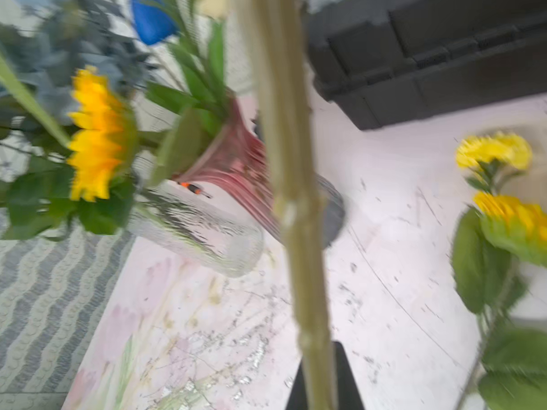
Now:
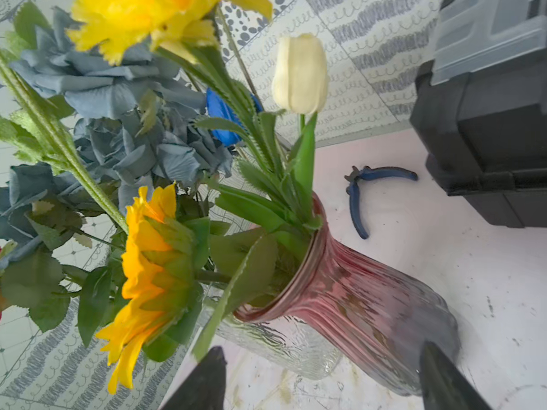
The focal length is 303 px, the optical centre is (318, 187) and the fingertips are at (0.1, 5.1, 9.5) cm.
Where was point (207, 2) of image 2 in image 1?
out of view
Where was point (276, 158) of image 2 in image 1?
[196, 43]
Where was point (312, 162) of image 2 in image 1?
[223, 60]
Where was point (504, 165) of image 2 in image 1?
[359, 71]
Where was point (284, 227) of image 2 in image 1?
[204, 105]
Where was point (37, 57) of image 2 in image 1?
out of view
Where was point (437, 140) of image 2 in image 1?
[317, 56]
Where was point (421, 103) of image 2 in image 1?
[304, 28]
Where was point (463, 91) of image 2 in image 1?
[327, 15]
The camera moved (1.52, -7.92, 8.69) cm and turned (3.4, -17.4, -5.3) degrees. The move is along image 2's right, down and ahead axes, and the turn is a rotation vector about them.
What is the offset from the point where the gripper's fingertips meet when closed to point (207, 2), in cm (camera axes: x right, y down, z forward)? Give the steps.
Match in image 1: out of view, so can't triangulate
Estimated depth ≈ 9.1 cm
Right of the camera ≈ -3.3 cm
Down from the camera ≈ -5.1 cm
Offset = (right, down, depth) − fingertips = (-3.3, -5.1, 9.1) − (0.1, 5.1, 9.5) = (-3.4, -10.2, -0.4) cm
Between the fingers? no
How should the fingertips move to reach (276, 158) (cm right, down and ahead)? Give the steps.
Match in image 1: (196, 43)
Lens distortion: small, but non-square pixels can throw off triangulation
Estimated depth ≈ 16.2 cm
Right of the camera = (x − centre x) × depth ÷ focal length = (276 − 318) × 16.2 ÷ 303 = -2.2 cm
Down from the camera = (y − centre y) × depth ÷ focal length = (158 − 187) × 16.2 ÷ 303 = -1.6 cm
Offset = (right, down, depth) − fingertips = (-2.2, -1.6, 16.2) − (0.1, 5.1, 9.5) = (-2.3, -6.7, 6.7) cm
Between the fingers? no
